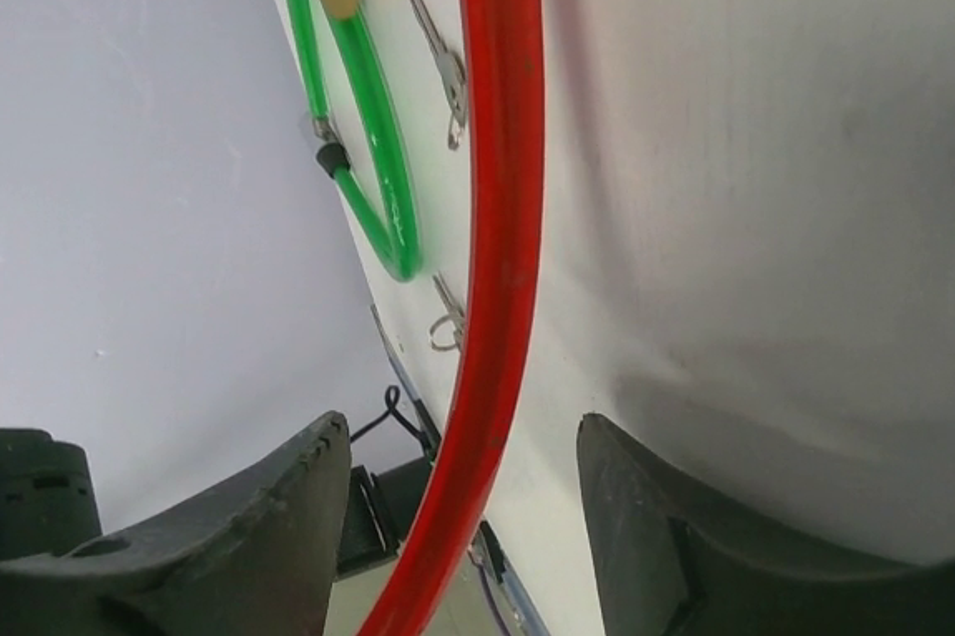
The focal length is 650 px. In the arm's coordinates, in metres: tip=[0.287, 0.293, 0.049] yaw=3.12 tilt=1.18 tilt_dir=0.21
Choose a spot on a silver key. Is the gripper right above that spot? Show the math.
Silver key: at (452, 68)
Where the gripper would land: (593, 374)
Gap right in the picture: about -0.083 m
Gap up in the picture: about 0.025 m
Picture right, in the arm's axes = (cos(yaw), sin(yaw)) = (cos(3.12), sin(3.12)) = (-1.000, 0.022)
Picture up, in the arm's axes = (-sin(yaw), cos(yaw)) = (-0.022, -1.000)
Move = gap right * picture right + gap up * picture up = -0.083 * (-1.000, 0.022) + 0.025 * (-0.022, -1.000) = (0.082, -0.027) m
Goal = tip + move = (0.287, 0.293) + (0.082, -0.027) = (0.369, 0.266) m
Length of the move = sqrt(0.082^2 + (-0.027)^2) = 0.086 m
Lined up (within 0.02 m)? 0.086 >= 0.02, so no
